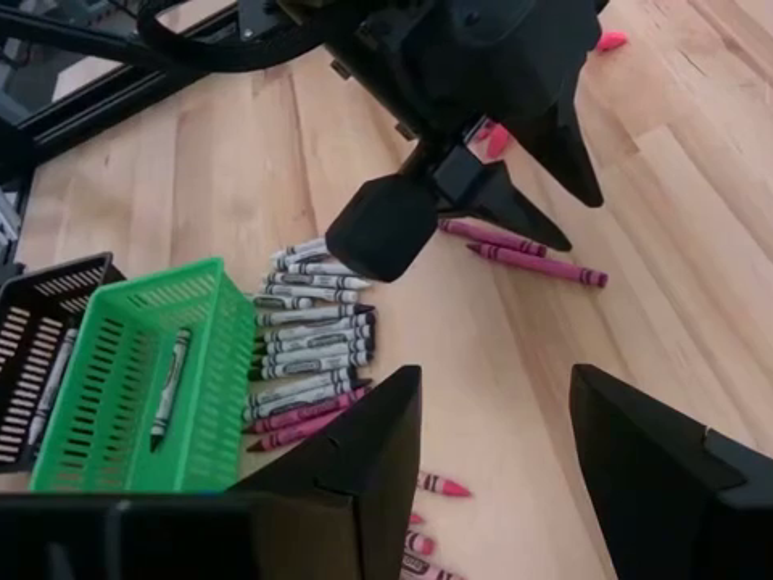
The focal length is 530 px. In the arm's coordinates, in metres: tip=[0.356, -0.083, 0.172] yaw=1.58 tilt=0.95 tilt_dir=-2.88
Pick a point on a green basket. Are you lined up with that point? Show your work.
Green basket: pixel (95, 458)
Spot straight below the gripper: (593, 513)
Offset right in the picture: about -0.307 m
Offset up in the picture: about 0.043 m
Picture right, in the arm's axes = (cos(yaw), sin(yaw)) = (cos(1.58), sin(1.58)) = (-0.009, 1.000)
Picture up, in the arm's axes = (-sin(yaw), cos(yaw)) = (-1.000, -0.009)
Move = offset right * picture right + offset up * picture up = -0.307 * (-0.009, 1.000) + 0.043 * (-1.000, -0.009) = (-0.040, -0.307) m
New position = tip + move = (0.356, -0.083) + (-0.040, -0.307) = (0.316, -0.390) m
Length of the move = sqrt((-0.040)^2 + (-0.307)^2) = 0.310 m
Lined up (within 0.02 m)? 0.310 >= 0.02, so no
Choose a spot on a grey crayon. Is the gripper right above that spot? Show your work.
Grey crayon: pixel (292, 332)
Spot straight below the gripper: (593, 513)
Offset right in the picture: about -0.182 m
Offset up in the picture: about 0.122 m
Picture right, in the arm's axes = (cos(yaw), sin(yaw)) = (cos(1.58), sin(1.58)) = (-0.009, 1.000)
Picture up, in the arm's axes = (-sin(yaw), cos(yaw)) = (-1.000, -0.009)
Move = offset right * picture right + offset up * picture up = -0.182 * (-0.009, 1.000) + 0.122 * (-1.000, -0.009) = (-0.120, -0.183) m
New position = tip + move = (0.356, -0.083) + (-0.120, -0.183) = (0.236, -0.266) m
Length of the move = sqrt((-0.120)^2 + (-0.183)^2) = 0.219 m
Lined up (within 0.02 m)? 0.219 >= 0.02, so no
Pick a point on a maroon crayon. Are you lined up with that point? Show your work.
Maroon crayon: pixel (564, 271)
Spot straight below the gripper: (593, 513)
Offset right in the picture: about 0.002 m
Offset up in the picture: about 0.132 m
Picture right, in the arm's axes = (cos(yaw), sin(yaw)) = (cos(1.58), sin(1.58)) = (-0.009, 1.000)
Picture up, in the arm's axes = (-sin(yaw), cos(yaw)) = (-1.000, -0.009)
Move = offset right * picture right + offset up * picture up = 0.002 * (-0.009, 1.000) + 0.132 * (-1.000, -0.009) = (-0.132, 0.001) m
New position = tip + move = (0.356, -0.083) + (-0.132, 0.001) = (0.224, -0.082) m
Length of the move = sqrt((-0.132)^2 + 0.001^2) = 0.132 m
Lined up (within 0.02 m)? 0.132 >= 0.02, so no
